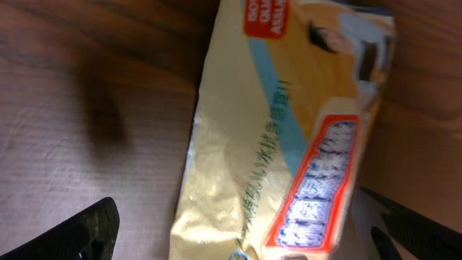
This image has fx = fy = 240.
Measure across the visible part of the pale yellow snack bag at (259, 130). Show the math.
True size ~ 8.5 cm
Opposite edges: (195, 117), (362, 151)
Apparent size = sqrt((362 - 195)**2 + (151 - 117)**2) = 170 px
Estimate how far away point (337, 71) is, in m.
0.094
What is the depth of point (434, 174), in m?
0.233
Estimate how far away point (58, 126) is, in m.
0.111
